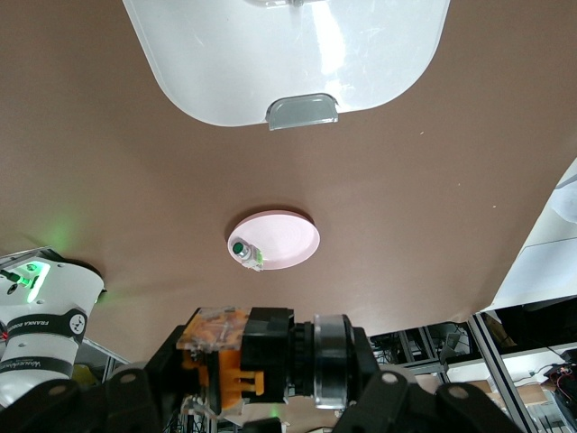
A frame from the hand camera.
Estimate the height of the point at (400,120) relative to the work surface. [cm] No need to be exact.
0
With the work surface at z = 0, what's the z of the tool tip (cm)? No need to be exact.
37
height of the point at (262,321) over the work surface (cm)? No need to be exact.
37
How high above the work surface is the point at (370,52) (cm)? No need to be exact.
16
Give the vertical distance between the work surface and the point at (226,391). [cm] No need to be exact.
39
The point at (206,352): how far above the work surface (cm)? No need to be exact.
38
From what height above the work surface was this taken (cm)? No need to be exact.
43
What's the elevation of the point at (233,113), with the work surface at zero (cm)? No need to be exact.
15
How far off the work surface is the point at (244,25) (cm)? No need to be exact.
16
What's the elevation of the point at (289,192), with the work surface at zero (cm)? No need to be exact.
0
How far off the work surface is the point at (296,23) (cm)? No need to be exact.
16
